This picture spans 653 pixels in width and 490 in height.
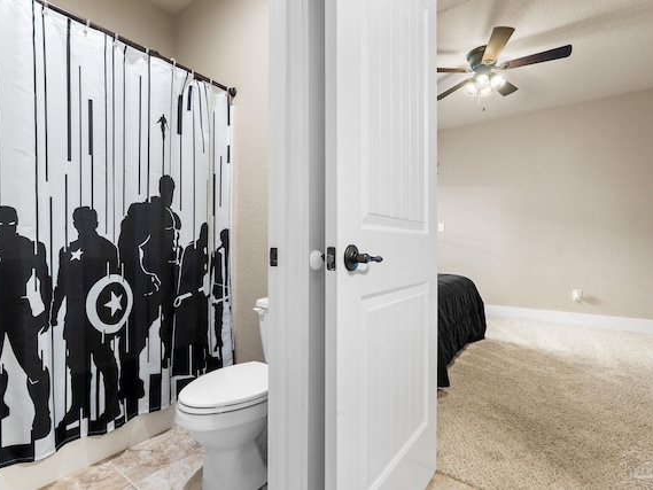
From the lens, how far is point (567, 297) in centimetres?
437

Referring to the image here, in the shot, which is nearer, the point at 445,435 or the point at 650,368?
the point at 445,435

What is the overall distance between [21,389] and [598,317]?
205 inches

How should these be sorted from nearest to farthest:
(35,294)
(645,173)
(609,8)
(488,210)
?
(35,294)
(609,8)
(645,173)
(488,210)

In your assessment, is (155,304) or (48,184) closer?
(48,184)

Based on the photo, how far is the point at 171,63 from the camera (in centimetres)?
182

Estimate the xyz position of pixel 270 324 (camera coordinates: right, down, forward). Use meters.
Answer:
(-0.17, 0.23, 1.04)

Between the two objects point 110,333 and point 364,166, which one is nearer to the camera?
point 364,166

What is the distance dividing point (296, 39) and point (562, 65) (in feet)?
11.6

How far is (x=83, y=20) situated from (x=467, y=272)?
4.86 m

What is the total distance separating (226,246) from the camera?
202cm

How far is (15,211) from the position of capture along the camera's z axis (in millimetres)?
1316

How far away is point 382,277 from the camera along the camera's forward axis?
3.50ft

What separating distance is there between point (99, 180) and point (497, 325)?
4.26 metres

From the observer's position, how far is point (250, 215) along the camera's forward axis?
2010mm

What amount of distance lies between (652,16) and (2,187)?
4.09 meters

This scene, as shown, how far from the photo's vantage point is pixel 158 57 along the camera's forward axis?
1768 millimetres

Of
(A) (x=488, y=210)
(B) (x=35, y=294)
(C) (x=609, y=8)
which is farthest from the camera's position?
(A) (x=488, y=210)

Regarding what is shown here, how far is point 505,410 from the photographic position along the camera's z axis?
6.84 feet

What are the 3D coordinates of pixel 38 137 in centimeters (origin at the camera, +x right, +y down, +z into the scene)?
(-115, -43, 137)

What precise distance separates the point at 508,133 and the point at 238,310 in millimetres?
4383

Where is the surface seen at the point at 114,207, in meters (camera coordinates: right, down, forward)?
(-0.99, -0.18, 1.61)

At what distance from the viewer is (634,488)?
4.70ft
